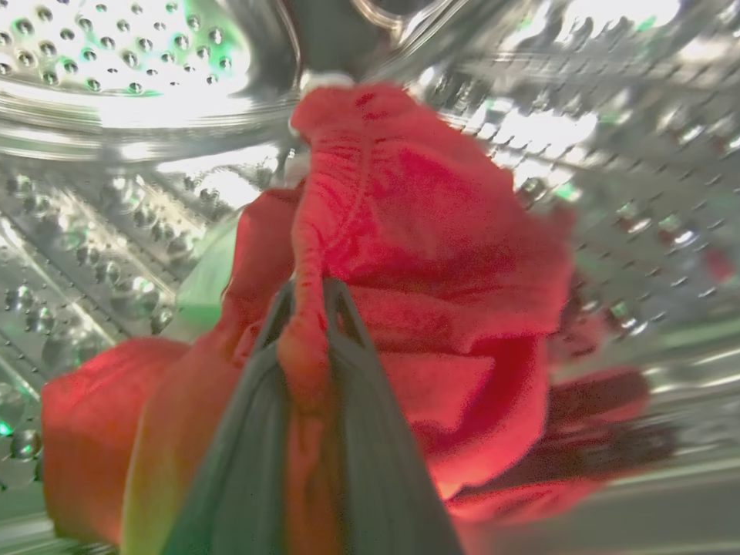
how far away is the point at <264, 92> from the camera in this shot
The camera is 30.3 cm from the point at <264, 92>.
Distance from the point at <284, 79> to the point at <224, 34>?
~5.8 cm
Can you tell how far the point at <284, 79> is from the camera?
That's 30.1 cm.
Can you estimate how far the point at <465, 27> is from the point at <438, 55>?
That's roughly 2.6 cm.
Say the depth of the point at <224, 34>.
Looks like 25.6 cm.
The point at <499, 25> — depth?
Estimated at 28.0 cm.
